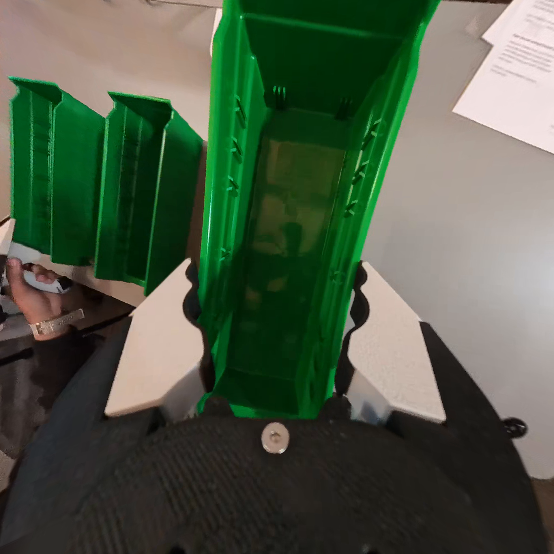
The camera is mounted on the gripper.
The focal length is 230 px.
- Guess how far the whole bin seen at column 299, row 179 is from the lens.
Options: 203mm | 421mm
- 203mm
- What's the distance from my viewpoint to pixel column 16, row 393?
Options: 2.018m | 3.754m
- 2.018m
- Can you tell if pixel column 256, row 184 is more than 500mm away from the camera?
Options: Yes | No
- No
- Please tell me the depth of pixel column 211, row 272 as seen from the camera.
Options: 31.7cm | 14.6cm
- 14.6cm
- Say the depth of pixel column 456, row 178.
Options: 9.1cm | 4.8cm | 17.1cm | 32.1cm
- 32.1cm
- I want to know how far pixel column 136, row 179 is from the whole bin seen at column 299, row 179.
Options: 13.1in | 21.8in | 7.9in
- 13.1in
